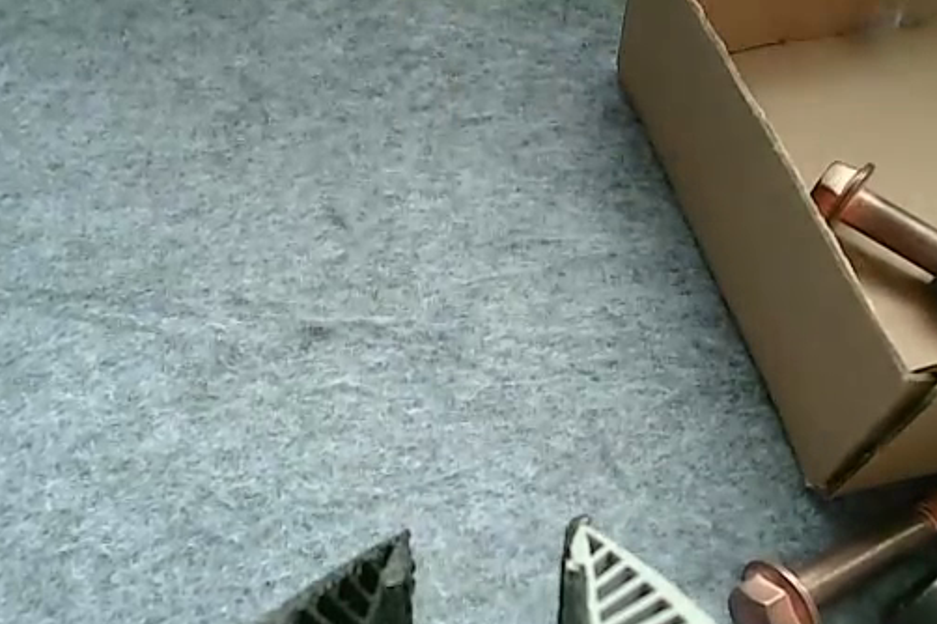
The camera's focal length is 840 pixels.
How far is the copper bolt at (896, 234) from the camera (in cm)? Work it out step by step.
True size ≈ 3.7 cm
Edges: (825, 171), (936, 271)
Size in the image = √((936 − 825)² + (271 − 171)²) = 149 px
Distance = focal length × true size ÷ size in the image = 840 × 3.7 ÷ 149 = 20.9 cm
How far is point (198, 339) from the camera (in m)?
0.22
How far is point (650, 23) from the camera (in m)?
0.23
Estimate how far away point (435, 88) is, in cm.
26.0
